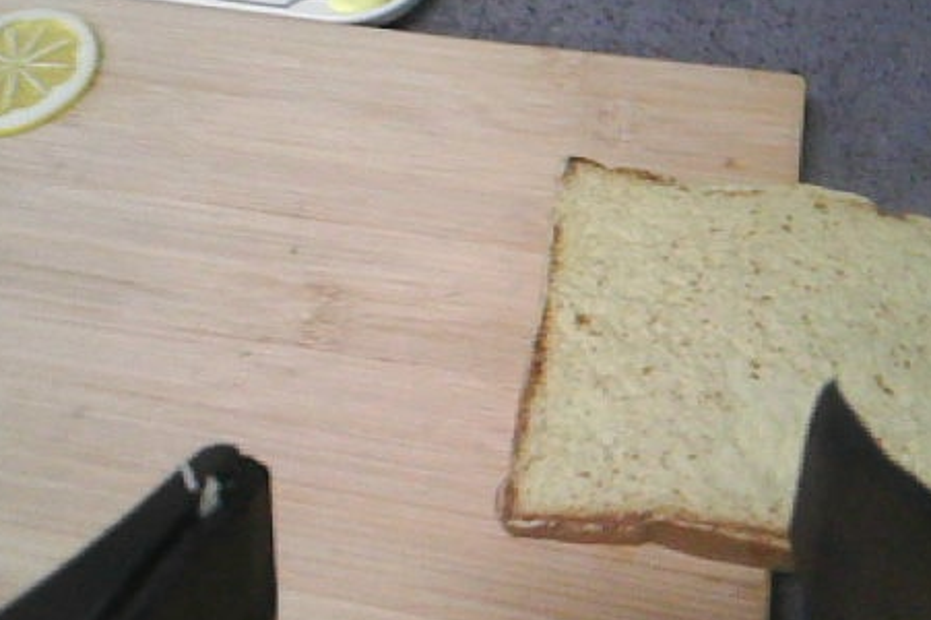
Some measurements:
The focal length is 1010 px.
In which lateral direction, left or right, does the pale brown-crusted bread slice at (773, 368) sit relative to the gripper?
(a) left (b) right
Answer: (b) right
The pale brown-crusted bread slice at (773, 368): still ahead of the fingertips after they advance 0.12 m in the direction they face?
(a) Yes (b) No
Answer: (a) Yes
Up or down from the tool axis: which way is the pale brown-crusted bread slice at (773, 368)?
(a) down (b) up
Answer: (a) down
